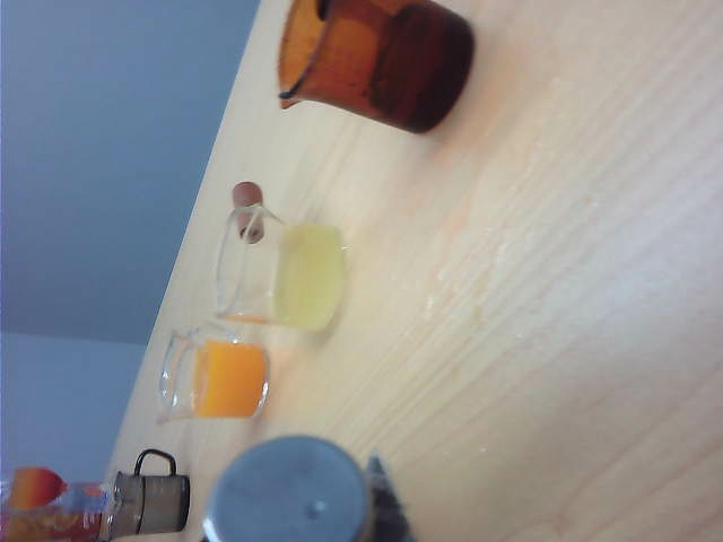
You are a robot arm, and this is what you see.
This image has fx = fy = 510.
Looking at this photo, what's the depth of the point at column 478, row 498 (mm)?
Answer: 161 mm.
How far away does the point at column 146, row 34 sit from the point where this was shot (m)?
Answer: 1.523 m.
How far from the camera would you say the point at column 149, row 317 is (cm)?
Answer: 248.1 cm.
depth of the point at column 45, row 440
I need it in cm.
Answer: 213.0 cm.
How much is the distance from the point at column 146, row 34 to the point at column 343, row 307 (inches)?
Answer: 62.2 in.
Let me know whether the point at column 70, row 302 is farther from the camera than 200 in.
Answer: No.
